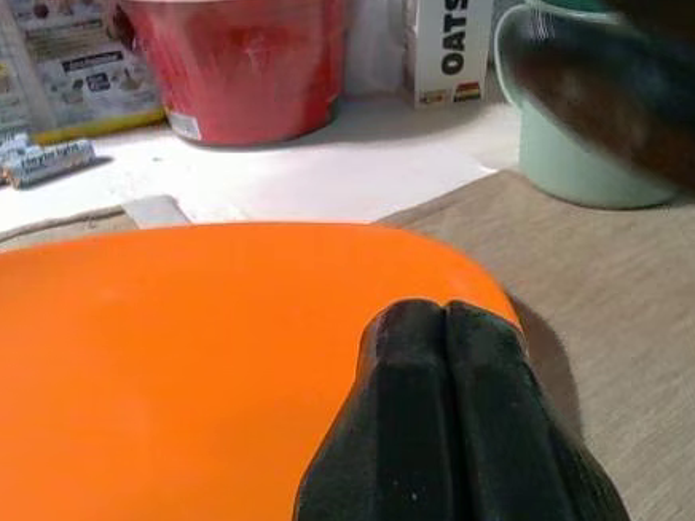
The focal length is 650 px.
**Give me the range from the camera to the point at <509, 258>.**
Relative to the camera, the point at <509, 258> sits at a depth of 24.6 centimeters.

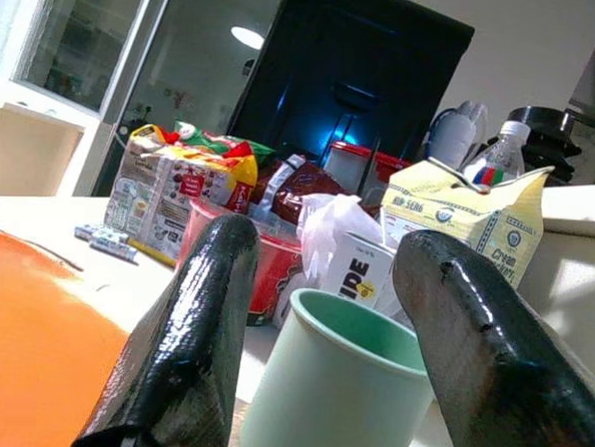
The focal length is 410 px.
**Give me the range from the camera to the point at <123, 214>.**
Relative to the camera, the point at <123, 214> sits at a depth of 45.9 centimeters.

